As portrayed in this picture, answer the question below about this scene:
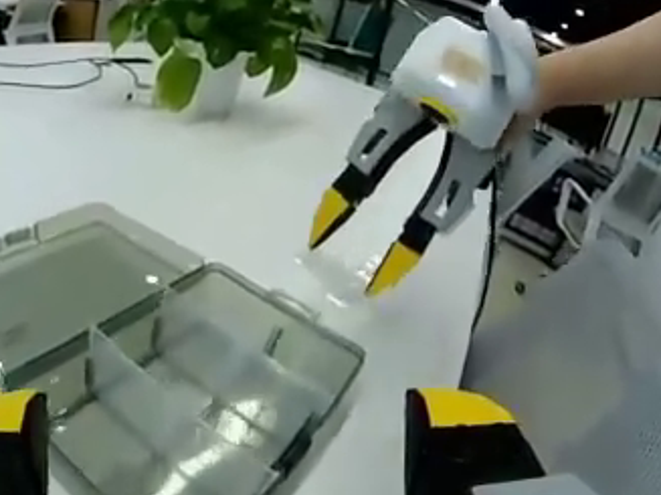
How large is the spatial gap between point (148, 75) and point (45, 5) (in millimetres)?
2096

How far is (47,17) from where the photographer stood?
2.001 m

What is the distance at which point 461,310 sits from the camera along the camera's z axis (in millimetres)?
420

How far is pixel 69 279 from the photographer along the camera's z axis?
0.227m

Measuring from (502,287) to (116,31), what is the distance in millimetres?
2222

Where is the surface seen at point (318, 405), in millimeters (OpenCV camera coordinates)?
(-3, 78, 202)

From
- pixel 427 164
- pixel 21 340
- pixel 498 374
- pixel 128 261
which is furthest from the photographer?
pixel 427 164

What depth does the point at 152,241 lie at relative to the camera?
0.284 metres

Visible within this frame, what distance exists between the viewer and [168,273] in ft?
0.881

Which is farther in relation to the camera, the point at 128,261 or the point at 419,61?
the point at 128,261

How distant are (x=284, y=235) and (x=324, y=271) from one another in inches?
2.41

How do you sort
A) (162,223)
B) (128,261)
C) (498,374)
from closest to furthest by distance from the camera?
(128,261) → (498,374) → (162,223)

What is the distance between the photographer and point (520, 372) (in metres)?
0.306

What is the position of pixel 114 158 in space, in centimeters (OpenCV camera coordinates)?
(-24.5, -10.1, 43.5)

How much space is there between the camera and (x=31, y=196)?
317 mm

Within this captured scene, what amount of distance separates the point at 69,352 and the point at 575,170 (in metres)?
2.947

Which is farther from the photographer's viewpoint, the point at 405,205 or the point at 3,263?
the point at 405,205

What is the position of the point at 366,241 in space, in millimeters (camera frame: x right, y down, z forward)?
(41, -6, 475)

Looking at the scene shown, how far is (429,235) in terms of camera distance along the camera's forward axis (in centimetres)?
28.0

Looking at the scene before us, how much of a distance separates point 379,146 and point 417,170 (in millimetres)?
540

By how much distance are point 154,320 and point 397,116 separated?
20.3 cm

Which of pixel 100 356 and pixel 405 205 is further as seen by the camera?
pixel 405 205

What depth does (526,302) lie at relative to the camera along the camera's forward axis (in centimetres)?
36.0
